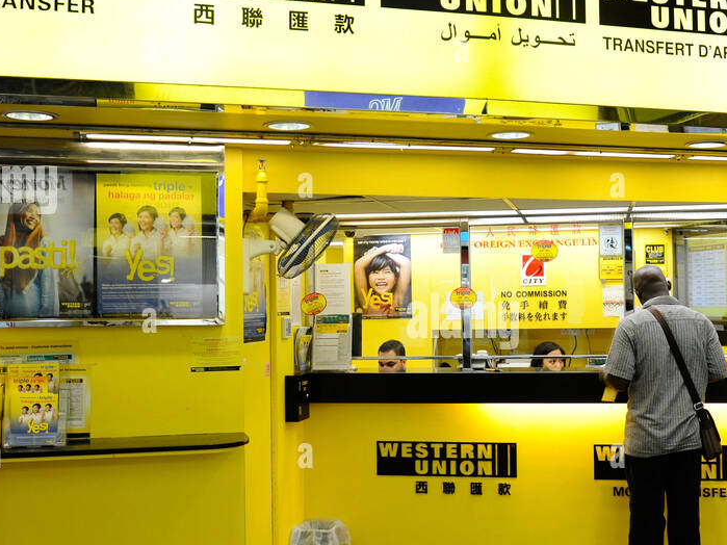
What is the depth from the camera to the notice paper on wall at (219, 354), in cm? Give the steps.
Edge pixels: (190, 357), (241, 355)
Real size across the view ≈ 23.6 cm
Size in pixels = √((241 - 190)² + (357 - 355)²) = 51 px
Focal length ≈ 870 px
Depth = focal length · real size / size in pixels = 870 · 23.6 / 51 = 402.6 cm
